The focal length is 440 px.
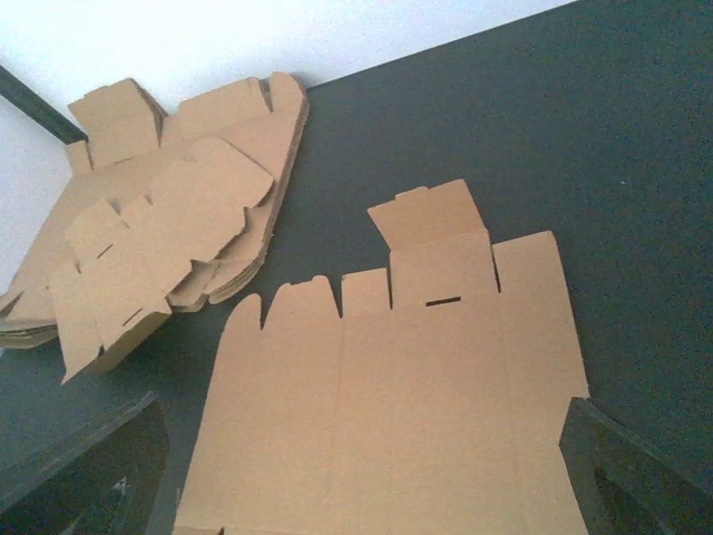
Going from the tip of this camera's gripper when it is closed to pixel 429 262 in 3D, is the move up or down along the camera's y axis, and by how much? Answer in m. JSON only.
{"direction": "up", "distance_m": 0.039}

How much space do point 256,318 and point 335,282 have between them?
9.2cm

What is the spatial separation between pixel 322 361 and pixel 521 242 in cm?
19.7

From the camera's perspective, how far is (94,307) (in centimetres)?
55.7

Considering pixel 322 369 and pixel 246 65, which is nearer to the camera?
pixel 322 369

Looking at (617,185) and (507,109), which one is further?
(507,109)

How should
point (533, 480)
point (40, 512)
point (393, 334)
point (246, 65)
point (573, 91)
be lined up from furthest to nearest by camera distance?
1. point (246, 65)
2. point (573, 91)
3. point (393, 334)
4. point (533, 480)
5. point (40, 512)

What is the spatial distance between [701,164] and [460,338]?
8.81 inches

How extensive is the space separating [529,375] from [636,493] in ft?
0.816

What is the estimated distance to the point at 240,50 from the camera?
2.033 ft

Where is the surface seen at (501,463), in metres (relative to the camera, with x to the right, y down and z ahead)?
(0.098, 0.127, 0.284)

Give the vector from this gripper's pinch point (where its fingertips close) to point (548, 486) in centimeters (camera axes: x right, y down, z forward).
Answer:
(11.9, 10.1, 17.1)

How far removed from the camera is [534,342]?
0.314 metres

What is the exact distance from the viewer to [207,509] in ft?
1.187

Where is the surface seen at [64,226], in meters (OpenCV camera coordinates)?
(-0.494, -0.072, 0.741)

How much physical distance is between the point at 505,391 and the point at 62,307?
568 millimetres

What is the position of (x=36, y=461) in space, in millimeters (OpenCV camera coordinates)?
(-48, 29, 65)

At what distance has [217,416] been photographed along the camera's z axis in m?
0.407

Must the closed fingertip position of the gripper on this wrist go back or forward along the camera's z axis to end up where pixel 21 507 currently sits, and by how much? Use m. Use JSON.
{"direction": "back", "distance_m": 0.038}

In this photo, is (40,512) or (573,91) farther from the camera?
(573,91)

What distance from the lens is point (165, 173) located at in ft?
2.165

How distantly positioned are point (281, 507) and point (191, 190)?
1.417 ft

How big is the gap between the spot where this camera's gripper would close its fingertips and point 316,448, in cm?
27.6

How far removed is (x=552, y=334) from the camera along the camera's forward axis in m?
0.310

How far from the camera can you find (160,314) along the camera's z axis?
471 millimetres

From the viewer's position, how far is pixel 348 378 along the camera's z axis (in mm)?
366

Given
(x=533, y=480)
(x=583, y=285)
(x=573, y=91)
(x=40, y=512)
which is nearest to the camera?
(x=40, y=512)
